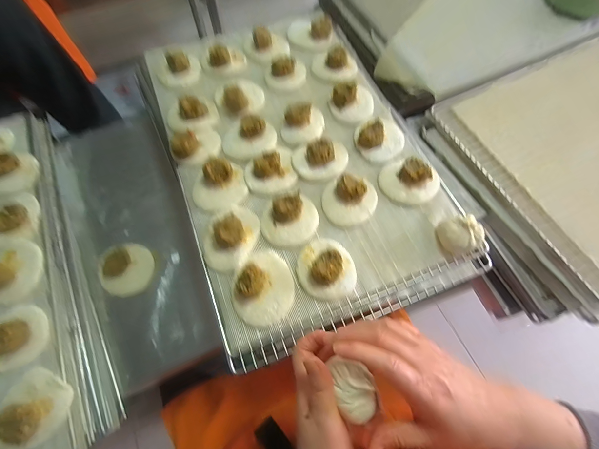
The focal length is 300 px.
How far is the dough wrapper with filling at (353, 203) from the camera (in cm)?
45.7
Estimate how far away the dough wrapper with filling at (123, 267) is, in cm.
49.6
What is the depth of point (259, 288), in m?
0.380
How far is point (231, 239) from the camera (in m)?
0.411
